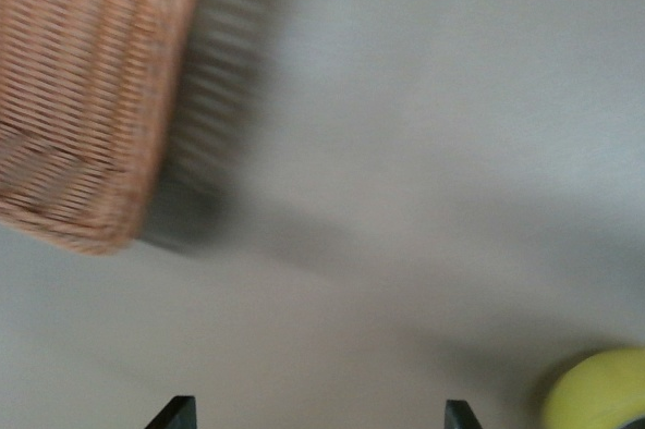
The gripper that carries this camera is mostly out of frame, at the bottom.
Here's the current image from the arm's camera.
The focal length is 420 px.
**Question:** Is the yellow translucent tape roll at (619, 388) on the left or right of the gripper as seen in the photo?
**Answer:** right

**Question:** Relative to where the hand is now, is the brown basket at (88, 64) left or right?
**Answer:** left

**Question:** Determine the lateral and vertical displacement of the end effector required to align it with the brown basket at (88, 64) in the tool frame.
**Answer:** 15.9 cm to the left and 18.1 cm up

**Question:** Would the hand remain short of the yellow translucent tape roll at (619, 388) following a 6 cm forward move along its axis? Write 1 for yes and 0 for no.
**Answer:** 1

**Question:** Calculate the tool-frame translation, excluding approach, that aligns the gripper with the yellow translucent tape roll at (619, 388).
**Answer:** 17.8 cm to the right and 2.3 cm down

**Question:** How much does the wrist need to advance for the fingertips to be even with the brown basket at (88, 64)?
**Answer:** about 12.4 cm

